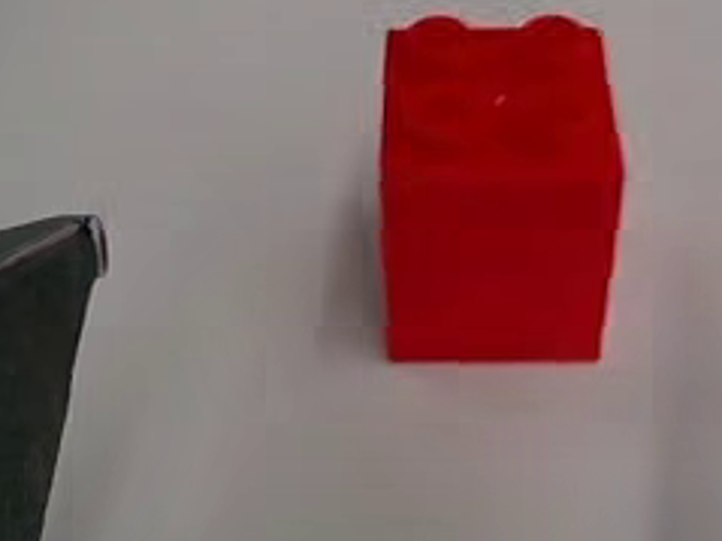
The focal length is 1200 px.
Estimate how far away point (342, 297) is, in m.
0.17
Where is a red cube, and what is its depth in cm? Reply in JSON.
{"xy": [496, 185], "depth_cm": 14.4}
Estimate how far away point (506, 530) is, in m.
0.15
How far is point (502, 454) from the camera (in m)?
0.15
